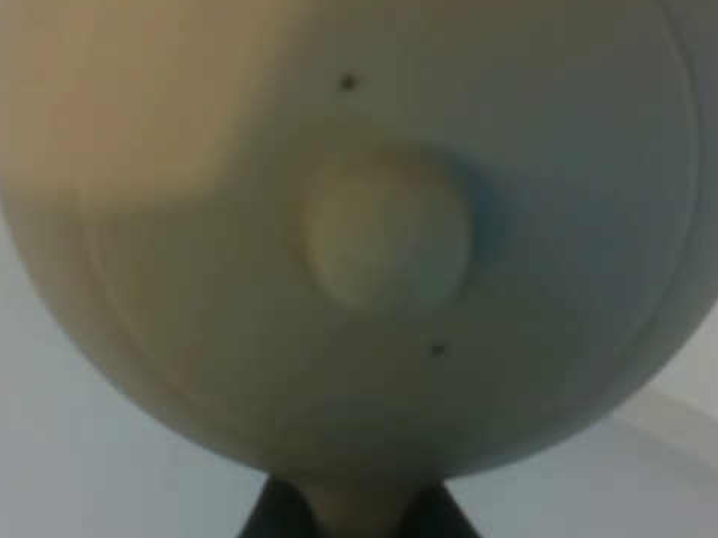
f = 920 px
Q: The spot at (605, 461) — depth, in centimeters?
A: The spot at (605, 461) appears at a camera distance of 39.4 cm.
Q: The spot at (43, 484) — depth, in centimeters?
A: The spot at (43, 484) appears at a camera distance of 34.3 cm.
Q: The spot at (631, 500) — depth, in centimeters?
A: The spot at (631, 500) appears at a camera distance of 38.8 cm.
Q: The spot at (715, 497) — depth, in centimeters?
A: The spot at (715, 497) appears at a camera distance of 39.0 cm.
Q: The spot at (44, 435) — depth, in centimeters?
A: The spot at (44, 435) appears at a camera distance of 35.0 cm.
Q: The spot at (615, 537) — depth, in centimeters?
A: The spot at (615, 537) appears at a camera distance of 38.1 cm.
